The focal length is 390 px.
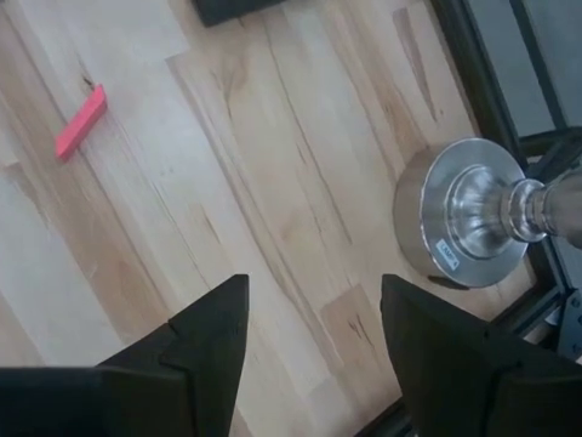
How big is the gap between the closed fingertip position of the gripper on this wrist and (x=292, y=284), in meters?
0.194

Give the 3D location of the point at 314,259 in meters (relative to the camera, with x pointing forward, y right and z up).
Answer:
(0.308, 0.018, -0.032)

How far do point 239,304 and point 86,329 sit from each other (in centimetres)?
20.2

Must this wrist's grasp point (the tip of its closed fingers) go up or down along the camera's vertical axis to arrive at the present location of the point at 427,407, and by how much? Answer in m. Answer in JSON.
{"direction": "down", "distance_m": 0.020}

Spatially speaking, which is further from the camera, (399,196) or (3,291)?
(399,196)

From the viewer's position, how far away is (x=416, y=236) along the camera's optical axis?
0.320 m

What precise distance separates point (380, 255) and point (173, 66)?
0.711 feet

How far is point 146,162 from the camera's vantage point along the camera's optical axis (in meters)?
0.261

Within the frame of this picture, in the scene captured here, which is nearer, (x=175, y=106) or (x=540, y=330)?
(x=175, y=106)

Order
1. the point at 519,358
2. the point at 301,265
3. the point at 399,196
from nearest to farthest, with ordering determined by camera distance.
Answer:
the point at 519,358 < the point at 301,265 < the point at 399,196

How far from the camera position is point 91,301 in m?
0.246

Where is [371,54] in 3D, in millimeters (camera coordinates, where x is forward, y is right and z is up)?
(334, 68, 139)

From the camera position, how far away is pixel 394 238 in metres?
0.338

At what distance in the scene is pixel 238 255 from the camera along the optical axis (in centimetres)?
28.4

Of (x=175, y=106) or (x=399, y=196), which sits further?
(x=399, y=196)

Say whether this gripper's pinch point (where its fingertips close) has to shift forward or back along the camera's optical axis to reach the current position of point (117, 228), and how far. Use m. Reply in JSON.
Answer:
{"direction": "forward", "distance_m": 0.143}

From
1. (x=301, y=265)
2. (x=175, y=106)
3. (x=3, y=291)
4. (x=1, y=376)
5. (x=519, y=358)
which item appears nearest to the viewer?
(x=1, y=376)

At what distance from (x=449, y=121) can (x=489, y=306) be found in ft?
0.586

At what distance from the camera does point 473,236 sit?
31.4 centimetres

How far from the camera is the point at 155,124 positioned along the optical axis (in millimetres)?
264

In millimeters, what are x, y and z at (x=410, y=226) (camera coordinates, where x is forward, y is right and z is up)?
(323, 97, -6)

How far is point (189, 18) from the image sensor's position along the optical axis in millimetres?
275

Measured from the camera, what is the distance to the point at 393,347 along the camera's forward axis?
0.316 ft

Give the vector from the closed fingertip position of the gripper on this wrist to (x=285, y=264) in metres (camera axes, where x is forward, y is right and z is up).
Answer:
(0.189, -0.011, -0.015)

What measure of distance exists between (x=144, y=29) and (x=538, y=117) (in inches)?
69.70

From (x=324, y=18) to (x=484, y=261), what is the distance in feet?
0.777

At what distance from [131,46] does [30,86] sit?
0.222 feet
